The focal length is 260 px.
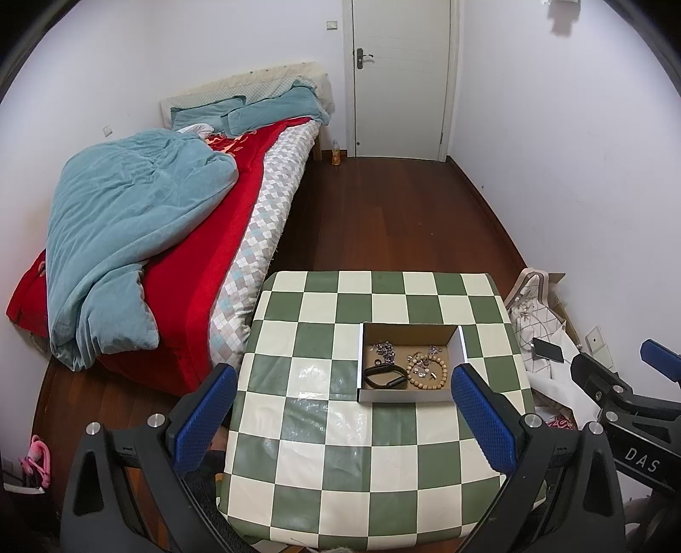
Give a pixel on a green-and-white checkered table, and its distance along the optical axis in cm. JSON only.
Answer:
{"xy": [324, 430], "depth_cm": 37.3}

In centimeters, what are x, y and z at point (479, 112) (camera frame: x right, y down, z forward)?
(94.6, -121.4, 131.6)

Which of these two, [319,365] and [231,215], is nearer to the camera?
[319,365]

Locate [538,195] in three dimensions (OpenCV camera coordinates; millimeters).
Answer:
(935, -449, 933)

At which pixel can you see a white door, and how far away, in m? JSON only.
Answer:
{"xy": [400, 77], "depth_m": 1.520}

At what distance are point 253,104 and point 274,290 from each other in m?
1.768

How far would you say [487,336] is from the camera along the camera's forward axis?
47.3cm

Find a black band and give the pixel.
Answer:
[384,377]

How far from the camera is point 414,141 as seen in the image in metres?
1.967

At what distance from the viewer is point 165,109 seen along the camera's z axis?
1534 mm

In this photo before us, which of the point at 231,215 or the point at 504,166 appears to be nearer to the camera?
the point at 231,215

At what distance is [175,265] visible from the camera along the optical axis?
55.1 centimetres

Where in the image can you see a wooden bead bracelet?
[428, 371]

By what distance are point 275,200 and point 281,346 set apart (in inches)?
21.65

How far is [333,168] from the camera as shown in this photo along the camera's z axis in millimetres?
1969

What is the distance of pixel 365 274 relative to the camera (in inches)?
23.30

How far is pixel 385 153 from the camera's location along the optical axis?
208.9 centimetres

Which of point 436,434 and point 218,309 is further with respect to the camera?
point 218,309

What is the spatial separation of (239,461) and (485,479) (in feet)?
1.319

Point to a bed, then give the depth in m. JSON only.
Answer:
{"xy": [170, 238], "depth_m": 0.574}

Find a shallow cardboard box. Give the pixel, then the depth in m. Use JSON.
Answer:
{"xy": [463, 349], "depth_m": 0.385}

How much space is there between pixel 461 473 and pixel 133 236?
2.782 ft

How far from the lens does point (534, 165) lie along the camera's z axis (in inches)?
35.77
